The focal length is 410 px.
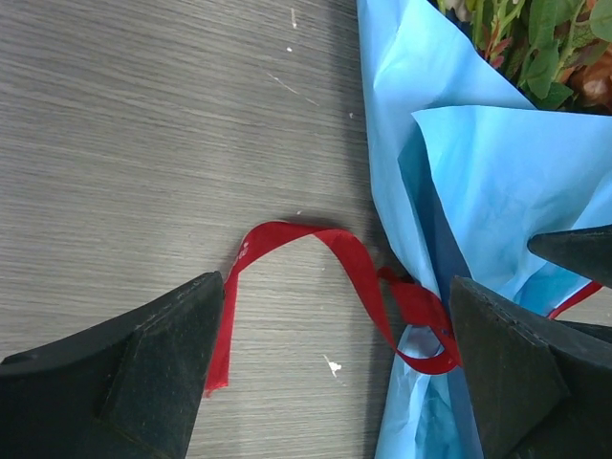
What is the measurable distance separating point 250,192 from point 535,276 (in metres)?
0.208

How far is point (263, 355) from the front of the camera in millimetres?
303

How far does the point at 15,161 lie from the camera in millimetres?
235

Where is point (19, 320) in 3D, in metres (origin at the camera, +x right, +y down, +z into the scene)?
(-0.168, 0.054, 0.257)

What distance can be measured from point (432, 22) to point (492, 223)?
0.384 feet

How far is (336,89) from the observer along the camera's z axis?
10.44 inches

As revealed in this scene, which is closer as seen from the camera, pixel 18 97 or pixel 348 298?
pixel 18 97

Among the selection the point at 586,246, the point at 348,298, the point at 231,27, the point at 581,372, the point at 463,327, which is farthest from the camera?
the point at 348,298

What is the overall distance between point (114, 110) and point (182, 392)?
0.183m

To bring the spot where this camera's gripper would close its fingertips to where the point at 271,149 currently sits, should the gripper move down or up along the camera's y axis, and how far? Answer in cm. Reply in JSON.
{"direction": "up", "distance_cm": 6.9}

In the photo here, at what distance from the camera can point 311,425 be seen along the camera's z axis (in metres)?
0.329

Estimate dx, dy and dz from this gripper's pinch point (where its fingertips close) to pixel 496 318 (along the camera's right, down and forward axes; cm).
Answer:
(3.8, 0.4, -4.9)

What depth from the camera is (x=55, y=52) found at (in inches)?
8.90

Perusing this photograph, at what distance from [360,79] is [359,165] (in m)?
0.056

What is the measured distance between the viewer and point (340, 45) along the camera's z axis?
0.259 metres

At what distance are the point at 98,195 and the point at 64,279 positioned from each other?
0.055m

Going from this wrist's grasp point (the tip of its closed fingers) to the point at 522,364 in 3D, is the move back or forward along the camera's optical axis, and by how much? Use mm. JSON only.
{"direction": "back", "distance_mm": 63}

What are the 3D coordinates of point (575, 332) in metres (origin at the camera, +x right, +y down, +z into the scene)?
(0.060, 0.023, 0.087)

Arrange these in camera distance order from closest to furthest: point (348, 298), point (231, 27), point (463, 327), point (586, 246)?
point (463, 327), point (586, 246), point (231, 27), point (348, 298)

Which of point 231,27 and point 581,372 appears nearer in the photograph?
point 581,372

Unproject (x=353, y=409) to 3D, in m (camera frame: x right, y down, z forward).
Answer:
(0.039, 0.148, 0.336)

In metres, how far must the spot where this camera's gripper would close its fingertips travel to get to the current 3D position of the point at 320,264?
0.146

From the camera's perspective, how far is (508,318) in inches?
3.74

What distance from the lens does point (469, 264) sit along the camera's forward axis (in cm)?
24.8

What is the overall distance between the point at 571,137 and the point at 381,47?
0.114 metres

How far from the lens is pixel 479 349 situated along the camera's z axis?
11.3 centimetres

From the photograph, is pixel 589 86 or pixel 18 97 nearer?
pixel 18 97
